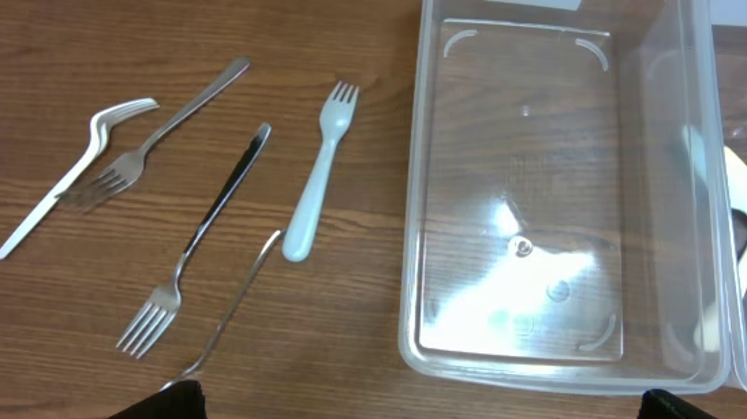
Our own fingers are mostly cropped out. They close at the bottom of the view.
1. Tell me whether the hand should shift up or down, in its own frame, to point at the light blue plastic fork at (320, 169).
You'd move down.
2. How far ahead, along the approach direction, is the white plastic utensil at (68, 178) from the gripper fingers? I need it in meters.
Close to 0.266 meters.
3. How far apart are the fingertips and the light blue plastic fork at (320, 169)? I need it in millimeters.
I'd put it at 294 millimeters.
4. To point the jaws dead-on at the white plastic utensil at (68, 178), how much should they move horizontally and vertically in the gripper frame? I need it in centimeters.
You'd move 28.3 centimeters to the left and 3.2 centimeters down.
